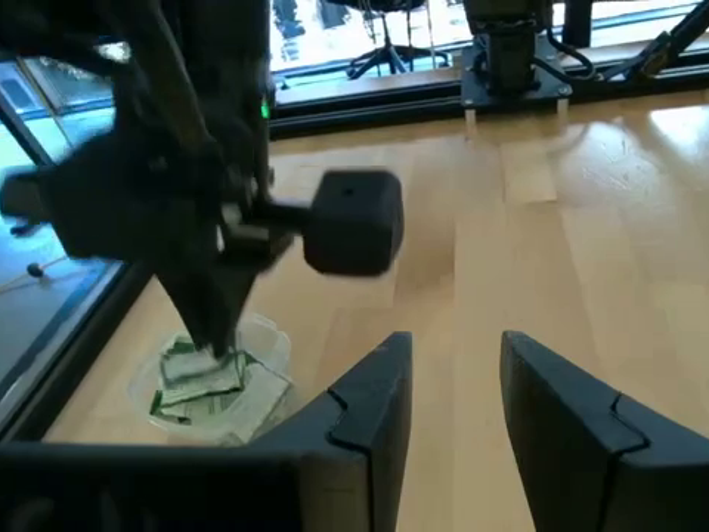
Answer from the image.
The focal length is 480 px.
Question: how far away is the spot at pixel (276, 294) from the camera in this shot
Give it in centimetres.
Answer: approx. 41.3 centimetres

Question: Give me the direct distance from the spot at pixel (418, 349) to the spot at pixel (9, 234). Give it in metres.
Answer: approx. 2.786 metres

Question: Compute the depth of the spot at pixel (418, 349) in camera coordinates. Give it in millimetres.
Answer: approx. 335 millimetres

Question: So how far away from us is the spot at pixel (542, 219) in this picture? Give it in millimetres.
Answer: approx. 412 millimetres

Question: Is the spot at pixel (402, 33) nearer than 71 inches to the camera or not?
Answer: no

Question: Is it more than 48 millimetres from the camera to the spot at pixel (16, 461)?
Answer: no

